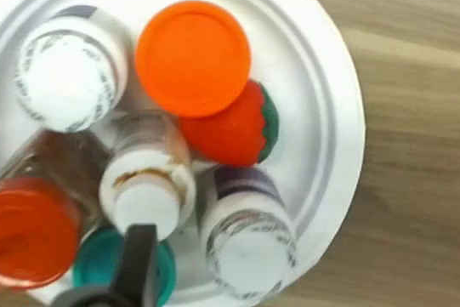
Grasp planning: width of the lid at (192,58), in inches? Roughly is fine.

About 2 inches

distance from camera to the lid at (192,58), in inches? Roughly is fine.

About 11 inches

